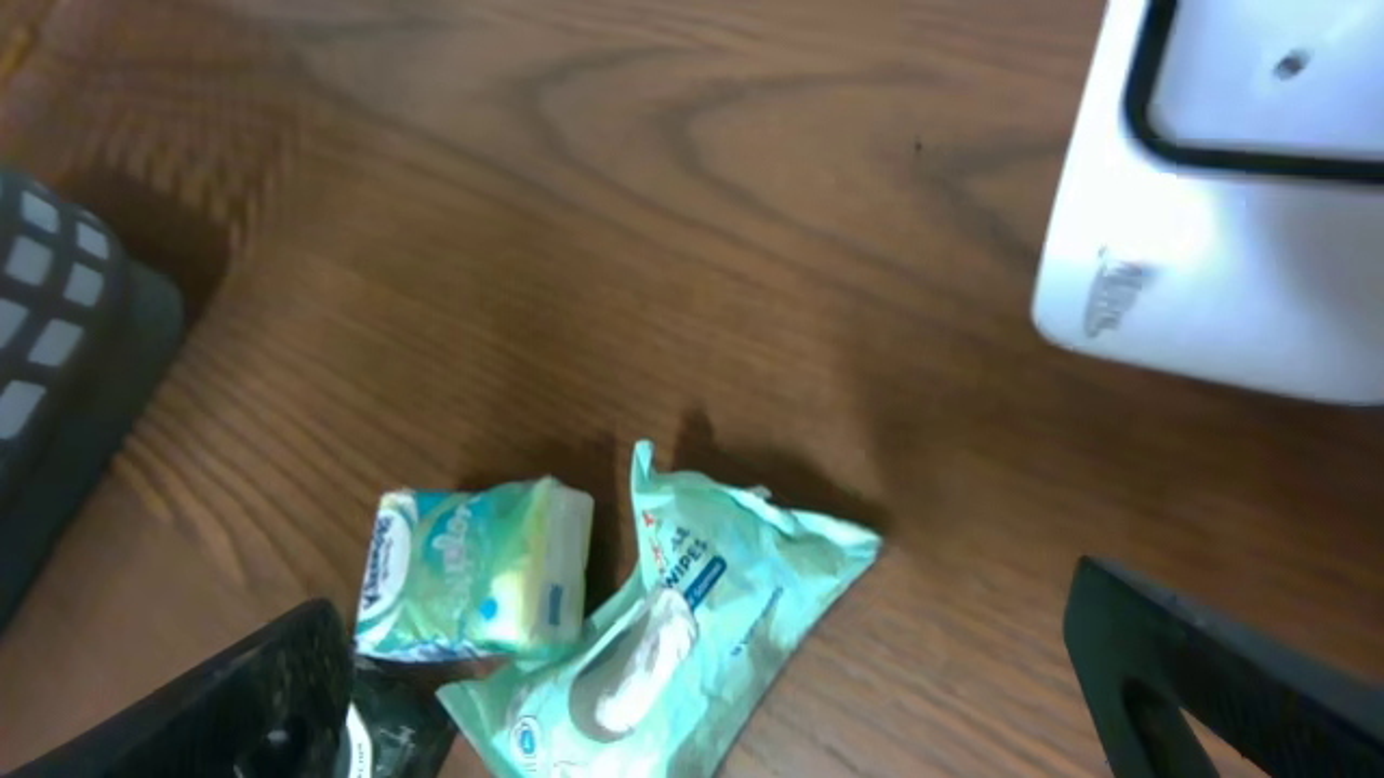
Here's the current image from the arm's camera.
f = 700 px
The estimated depth of the white scanner at (1233, 195) from the camera is 14.7 cm.
The span of the green tissue pack at (476, 567) along its longest direction is 7.3 cm.
The real-world width of the green tissue pack at (476, 567) is close to 5.1 cm.
Of the green tissue pack at (476, 567) and the teal wipes pack at (693, 616), the camera is farther from the green tissue pack.
